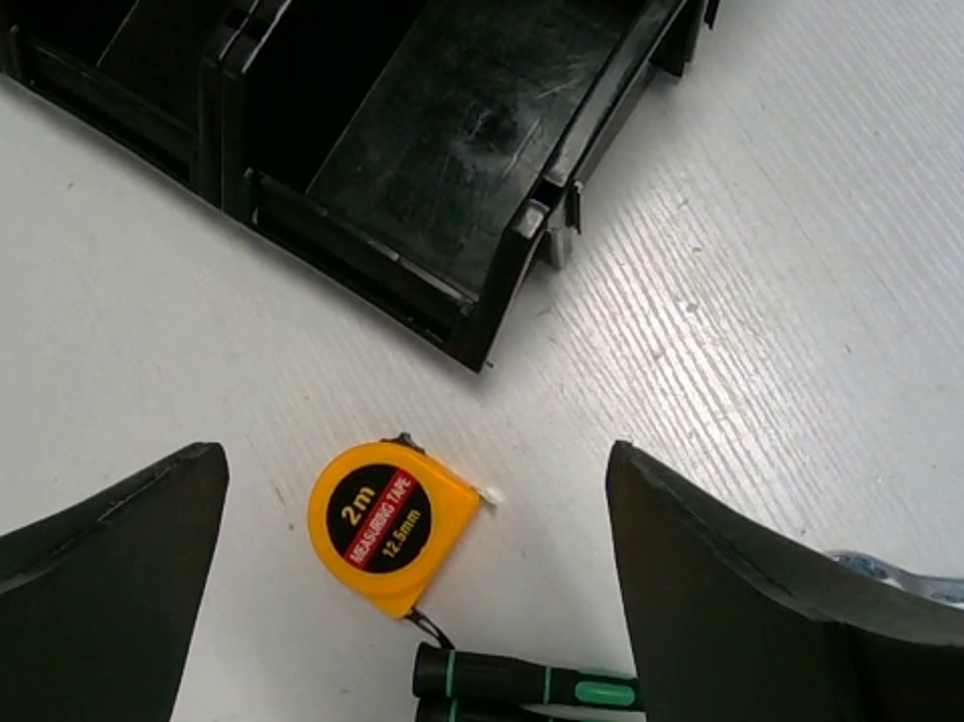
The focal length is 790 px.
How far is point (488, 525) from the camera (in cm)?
30.2
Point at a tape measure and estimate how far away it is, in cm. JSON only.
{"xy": [391, 511], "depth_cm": 28.8}
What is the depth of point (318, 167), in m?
0.33
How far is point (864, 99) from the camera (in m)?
0.30
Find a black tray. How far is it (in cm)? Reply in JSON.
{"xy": [391, 73], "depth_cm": 32.9}
